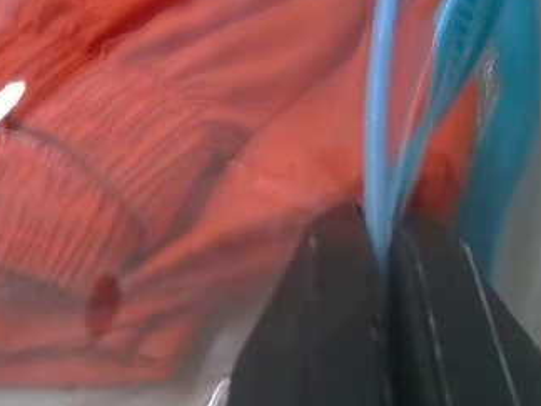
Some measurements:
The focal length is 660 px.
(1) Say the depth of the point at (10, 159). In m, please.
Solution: The distance between the lens and the point at (10, 159) is 0.141 m.
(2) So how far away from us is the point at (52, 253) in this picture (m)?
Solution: The depth of the point at (52, 253) is 0.133 m.
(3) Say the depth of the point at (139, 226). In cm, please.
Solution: The camera sees the point at (139, 226) at a depth of 12.8 cm.
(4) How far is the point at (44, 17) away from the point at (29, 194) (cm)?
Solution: The straight-line distance between the point at (44, 17) and the point at (29, 194) is 4.7 cm.
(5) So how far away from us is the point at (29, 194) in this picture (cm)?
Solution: The range from the camera to the point at (29, 194) is 13.7 cm.
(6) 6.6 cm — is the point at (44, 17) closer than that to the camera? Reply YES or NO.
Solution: NO
